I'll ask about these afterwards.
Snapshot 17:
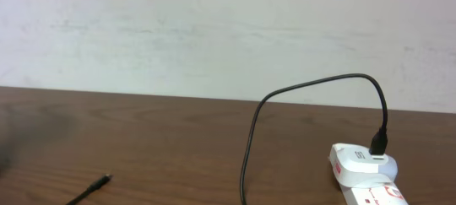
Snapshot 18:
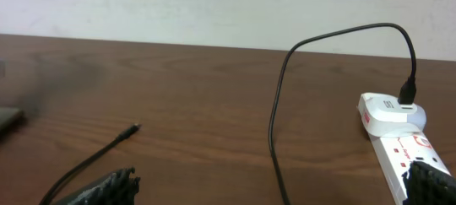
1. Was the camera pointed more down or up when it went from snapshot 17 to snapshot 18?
down
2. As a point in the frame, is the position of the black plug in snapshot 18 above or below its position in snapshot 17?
above
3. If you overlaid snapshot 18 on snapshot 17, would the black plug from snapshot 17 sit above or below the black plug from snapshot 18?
below
